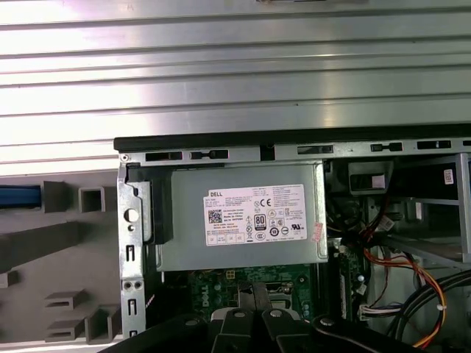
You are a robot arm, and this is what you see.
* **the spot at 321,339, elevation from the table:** 0.281 m
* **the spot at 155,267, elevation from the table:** 0.154 m
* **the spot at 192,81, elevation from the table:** 0.000 m
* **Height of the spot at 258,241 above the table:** 0.154 m
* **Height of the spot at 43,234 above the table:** 0.071 m
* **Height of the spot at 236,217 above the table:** 0.155 m
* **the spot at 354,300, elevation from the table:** 0.035 m
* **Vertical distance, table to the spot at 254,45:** 0.000 m
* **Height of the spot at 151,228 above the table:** 0.167 m
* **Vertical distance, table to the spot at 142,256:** 0.168 m
